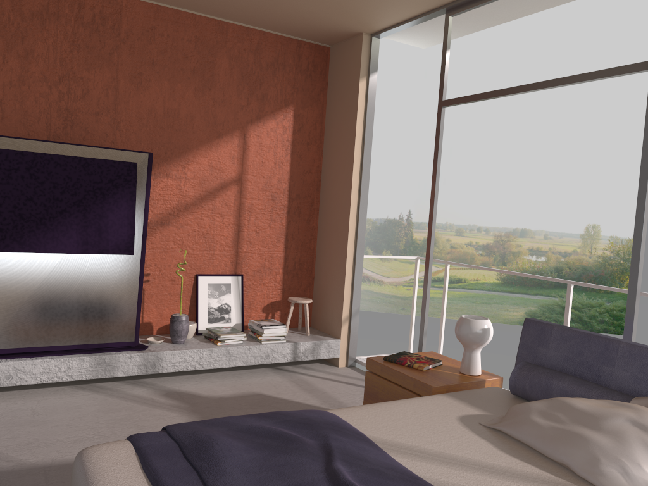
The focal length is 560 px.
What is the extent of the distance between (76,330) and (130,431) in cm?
107

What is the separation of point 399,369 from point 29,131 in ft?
11.0

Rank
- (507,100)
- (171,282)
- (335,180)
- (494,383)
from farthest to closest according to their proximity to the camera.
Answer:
1. (507,100)
2. (335,180)
3. (171,282)
4. (494,383)

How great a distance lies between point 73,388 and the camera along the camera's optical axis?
4.28 m

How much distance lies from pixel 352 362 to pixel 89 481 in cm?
378

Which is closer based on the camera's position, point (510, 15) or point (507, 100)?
point (510, 15)

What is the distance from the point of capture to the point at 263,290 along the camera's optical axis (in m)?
5.54

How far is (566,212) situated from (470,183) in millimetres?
3678

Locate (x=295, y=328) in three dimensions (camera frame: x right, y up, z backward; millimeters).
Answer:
(-293, -872, -5707)

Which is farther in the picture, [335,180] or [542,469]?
[335,180]

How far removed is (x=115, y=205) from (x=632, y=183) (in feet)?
68.7

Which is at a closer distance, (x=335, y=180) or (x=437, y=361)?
(x=437, y=361)

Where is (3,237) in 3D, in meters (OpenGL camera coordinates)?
(-2.27, 0.04, -3.98)

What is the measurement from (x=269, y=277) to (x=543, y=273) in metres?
18.1

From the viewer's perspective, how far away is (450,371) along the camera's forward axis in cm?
341

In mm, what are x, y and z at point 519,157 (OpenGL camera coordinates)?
(7405, 3218, -21219)

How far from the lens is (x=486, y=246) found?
21.6 m

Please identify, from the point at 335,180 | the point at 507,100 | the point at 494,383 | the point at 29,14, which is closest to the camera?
the point at 494,383

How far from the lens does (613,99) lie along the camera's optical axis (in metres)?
20.6

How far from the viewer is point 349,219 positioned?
5299mm

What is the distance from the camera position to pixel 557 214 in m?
21.1

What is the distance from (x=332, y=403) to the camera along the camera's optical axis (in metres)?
4.35

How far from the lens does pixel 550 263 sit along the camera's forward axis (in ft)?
69.6
